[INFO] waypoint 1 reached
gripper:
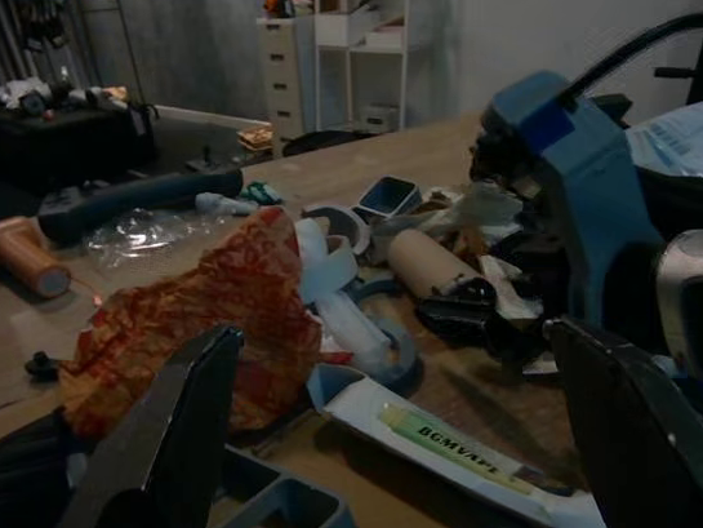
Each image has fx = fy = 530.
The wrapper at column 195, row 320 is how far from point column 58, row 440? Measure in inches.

Approx. 3.3 in.

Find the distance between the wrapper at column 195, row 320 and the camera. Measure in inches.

Approx. 11.2 in.

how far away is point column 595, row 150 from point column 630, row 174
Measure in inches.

Approx. 0.8 in.

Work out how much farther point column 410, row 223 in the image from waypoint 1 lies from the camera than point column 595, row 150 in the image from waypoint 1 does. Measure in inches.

Approx. 7.7 in.

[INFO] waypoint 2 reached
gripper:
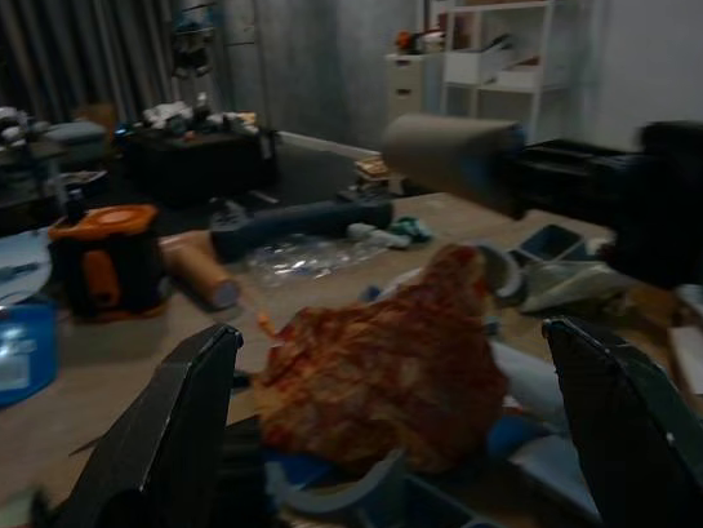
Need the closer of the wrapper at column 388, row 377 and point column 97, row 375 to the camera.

The wrapper at column 388, row 377.

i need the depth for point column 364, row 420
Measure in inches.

Approx. 11.3 in.

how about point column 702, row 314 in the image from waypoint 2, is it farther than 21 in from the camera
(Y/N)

N.

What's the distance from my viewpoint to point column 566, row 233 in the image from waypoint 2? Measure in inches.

Approx. 19.4 in.

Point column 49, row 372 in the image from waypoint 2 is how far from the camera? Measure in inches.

Approx. 15.4 in.

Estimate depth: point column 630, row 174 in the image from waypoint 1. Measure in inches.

Approx. 9.2 in.

